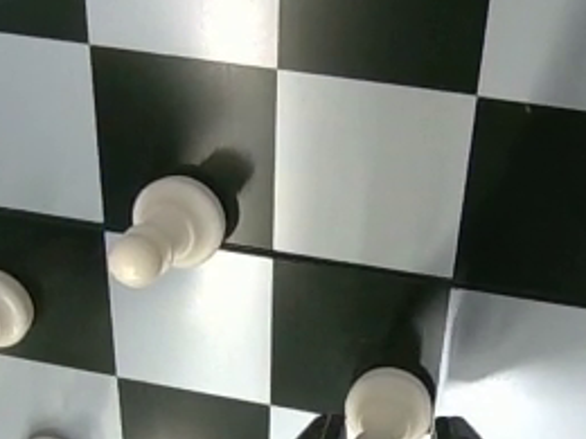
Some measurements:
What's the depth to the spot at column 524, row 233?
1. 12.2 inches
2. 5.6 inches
2
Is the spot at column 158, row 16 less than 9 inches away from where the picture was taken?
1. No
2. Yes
2
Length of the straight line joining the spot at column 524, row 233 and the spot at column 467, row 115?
0.8 inches
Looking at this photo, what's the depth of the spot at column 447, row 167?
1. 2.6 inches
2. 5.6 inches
2
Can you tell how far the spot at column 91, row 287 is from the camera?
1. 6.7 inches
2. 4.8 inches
1
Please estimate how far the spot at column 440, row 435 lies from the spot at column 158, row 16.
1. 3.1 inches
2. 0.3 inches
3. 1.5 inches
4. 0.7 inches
1
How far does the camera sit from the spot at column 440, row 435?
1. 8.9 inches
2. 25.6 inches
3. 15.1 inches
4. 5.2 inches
4
